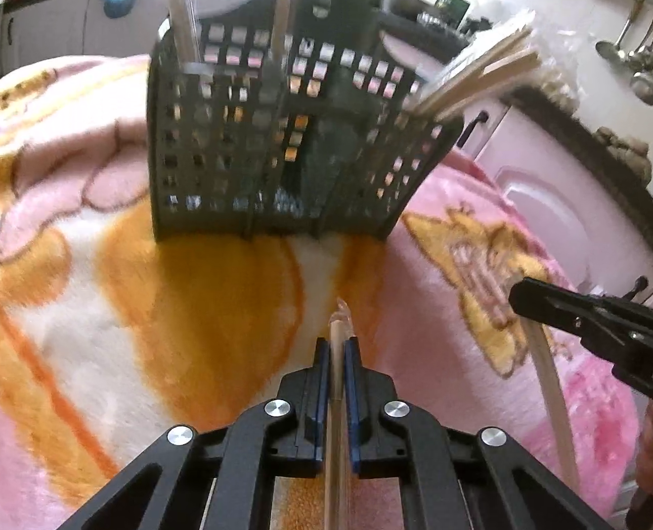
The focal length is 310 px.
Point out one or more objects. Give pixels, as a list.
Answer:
- blanket (57, 305)

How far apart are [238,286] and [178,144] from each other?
0.276 feet

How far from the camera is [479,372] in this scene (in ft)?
0.622

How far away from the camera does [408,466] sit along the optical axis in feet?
0.198

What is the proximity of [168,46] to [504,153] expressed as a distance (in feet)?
1.752

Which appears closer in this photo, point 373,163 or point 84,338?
point 84,338

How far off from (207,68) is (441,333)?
207 mm

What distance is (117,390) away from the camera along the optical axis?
110 millimetres

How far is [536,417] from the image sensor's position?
0.178 meters

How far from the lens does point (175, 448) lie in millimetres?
60

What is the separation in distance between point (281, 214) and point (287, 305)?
0.060 metres

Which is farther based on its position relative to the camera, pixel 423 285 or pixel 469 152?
pixel 469 152

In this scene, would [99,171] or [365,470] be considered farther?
[99,171]

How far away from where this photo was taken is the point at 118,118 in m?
0.205

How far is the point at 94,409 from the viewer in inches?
3.93

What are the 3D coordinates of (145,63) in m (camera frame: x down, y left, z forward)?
(-0.314, 0.282, 0.349)

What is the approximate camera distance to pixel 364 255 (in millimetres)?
224

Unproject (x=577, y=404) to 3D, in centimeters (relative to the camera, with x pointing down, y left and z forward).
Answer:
(13.0, -23.6, 20.0)
